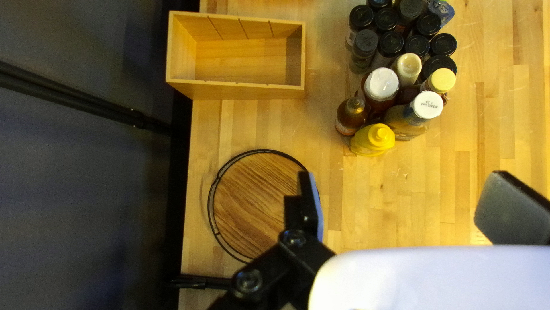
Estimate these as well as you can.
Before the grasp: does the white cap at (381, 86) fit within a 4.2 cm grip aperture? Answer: no
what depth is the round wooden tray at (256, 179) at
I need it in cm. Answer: 65.4 cm
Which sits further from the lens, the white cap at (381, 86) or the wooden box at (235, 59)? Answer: the wooden box
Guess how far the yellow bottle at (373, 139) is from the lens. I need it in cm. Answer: 51.7 cm
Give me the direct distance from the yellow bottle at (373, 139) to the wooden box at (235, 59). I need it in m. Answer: 0.374 m
